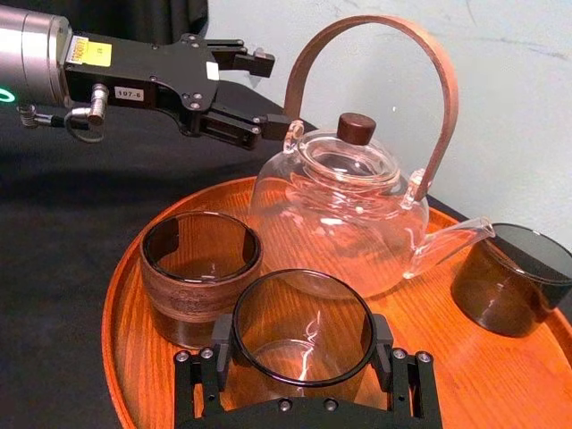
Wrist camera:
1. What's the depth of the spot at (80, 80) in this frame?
The camera is separated from the spot at (80, 80) by 22.5cm.
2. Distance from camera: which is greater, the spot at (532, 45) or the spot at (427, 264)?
From the camera's viewpoint, the farther of the spot at (532, 45) and the spot at (427, 264) is the spot at (532, 45).
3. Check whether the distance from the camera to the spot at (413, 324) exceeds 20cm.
Yes.
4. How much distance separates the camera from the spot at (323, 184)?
The spot at (323, 184) appears at a camera distance of 24.3cm.
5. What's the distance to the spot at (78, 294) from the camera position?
The range from the camera to the spot at (78, 294) is 24.1cm.
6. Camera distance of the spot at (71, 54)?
Measured from the camera, the spot at (71, 54) is 22.5cm away.
